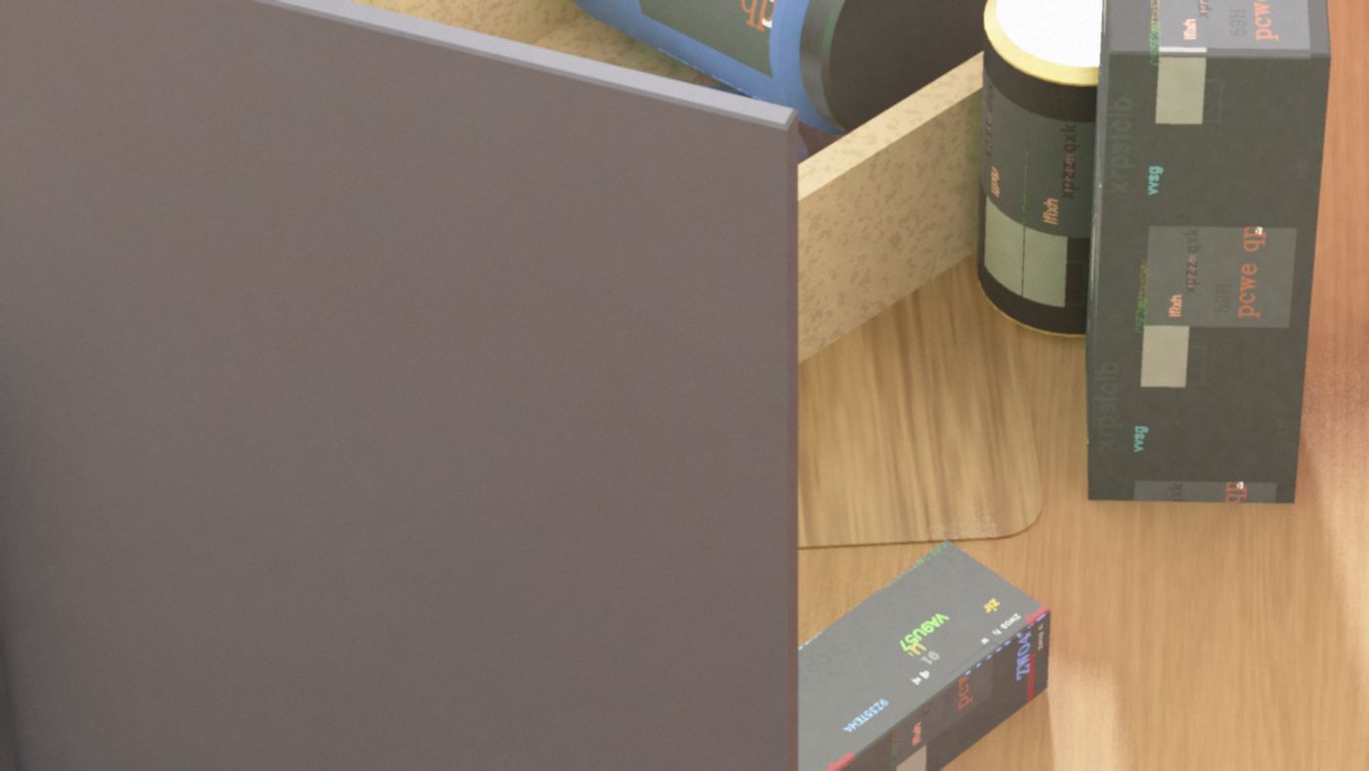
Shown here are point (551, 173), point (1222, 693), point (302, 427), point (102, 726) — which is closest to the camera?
point (551, 173)

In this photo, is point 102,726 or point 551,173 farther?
point 102,726

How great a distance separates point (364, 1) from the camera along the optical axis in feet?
6.675

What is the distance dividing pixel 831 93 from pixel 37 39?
21.43 inches

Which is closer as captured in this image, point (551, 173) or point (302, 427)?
point (551, 173)

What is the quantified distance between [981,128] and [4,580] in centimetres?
46.5

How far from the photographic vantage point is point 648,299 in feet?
4.825

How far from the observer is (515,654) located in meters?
1.581

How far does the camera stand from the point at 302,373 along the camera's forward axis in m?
1.537

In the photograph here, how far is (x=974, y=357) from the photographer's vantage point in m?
1.996

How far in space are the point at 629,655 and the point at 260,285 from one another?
0.472 feet

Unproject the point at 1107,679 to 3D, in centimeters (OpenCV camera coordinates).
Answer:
(13.7, 9.5, 188.7)

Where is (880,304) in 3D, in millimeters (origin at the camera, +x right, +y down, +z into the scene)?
(68, -28, 2010)

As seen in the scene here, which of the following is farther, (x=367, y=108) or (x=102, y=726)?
(x=102, y=726)

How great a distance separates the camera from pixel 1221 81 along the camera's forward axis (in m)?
1.817

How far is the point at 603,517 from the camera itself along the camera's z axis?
1.531m

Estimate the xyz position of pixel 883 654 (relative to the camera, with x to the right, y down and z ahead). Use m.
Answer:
(0.063, 0.085, 1.845)

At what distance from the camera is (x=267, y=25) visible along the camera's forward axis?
1456 mm

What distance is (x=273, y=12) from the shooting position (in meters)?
1.452

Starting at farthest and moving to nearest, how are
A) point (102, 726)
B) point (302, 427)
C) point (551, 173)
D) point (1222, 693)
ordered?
point (1222, 693)
point (102, 726)
point (302, 427)
point (551, 173)

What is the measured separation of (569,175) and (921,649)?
0.430 m

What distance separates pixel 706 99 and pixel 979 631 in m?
0.464

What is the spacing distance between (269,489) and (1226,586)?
1.480ft
